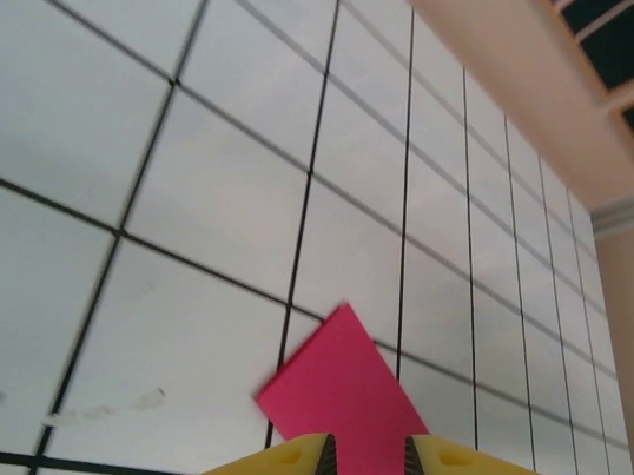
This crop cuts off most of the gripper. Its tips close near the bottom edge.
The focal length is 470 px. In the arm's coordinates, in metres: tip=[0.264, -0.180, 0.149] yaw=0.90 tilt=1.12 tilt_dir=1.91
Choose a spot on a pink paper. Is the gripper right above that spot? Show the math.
Pink paper: pixel (336, 388)
Going straight down, the gripper lands at: (103, 467)
Gap right in the image ≈ 0.123 m
Gap up in the image ≈ 0.049 m
Image right, in the arm's axes = (cos(yaw), sin(yaw)) = (cos(0.90), sin(0.90)) = (0.622, 0.783)
Image up, in the arm's axes = (-sin(yaw), cos(yaw)) = (-0.783, 0.622)
Move = gap right * image right + gap up * image up = 0.123 * (0.622, 0.783) + 0.049 * (-0.783, 0.622) = (0.038, 0.127) m
Target = tip + move = (0.264, -0.180) + (0.038, 0.127) = (0.302, -0.053) m
Distance to move = sqrt(0.038^2 + 0.127^2) = 0.133 m
Lined up (within 0.02 m)? 0.133 >= 0.02, so no
